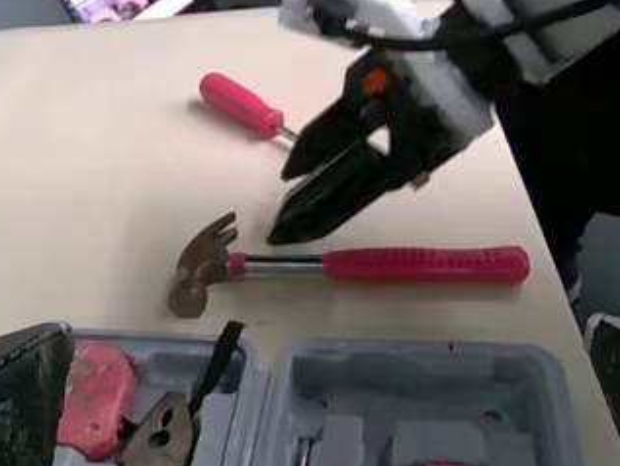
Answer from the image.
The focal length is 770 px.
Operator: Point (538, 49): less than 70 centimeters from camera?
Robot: yes
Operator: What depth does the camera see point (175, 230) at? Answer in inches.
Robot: The camera is 17.2 inches from point (175, 230).
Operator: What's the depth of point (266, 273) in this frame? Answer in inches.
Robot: 15.7 inches, roughly.
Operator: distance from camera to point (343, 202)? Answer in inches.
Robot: 14.4 inches from the camera.
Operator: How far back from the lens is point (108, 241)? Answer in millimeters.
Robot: Point (108, 241) sits about 435 millimeters away.
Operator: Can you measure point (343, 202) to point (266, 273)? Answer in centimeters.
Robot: Straight line: 6.1 centimeters.
